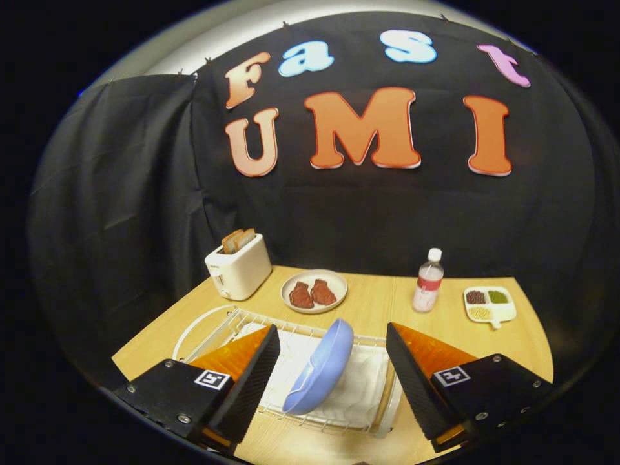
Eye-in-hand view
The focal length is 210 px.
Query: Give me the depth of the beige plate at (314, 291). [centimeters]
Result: From where the picture was taken, the beige plate at (314, 291) is about 55.2 cm away.
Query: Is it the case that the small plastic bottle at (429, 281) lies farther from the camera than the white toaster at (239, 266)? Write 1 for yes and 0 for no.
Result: 0
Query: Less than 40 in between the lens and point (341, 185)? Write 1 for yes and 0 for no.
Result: 1
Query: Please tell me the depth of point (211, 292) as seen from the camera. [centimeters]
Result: The estimated depth of point (211, 292) from the camera is 61.0 cm.
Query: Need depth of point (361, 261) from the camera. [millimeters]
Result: Point (361, 261) appears at a camera distance of 714 mm.
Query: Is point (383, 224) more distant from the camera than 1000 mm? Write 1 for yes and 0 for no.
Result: 0
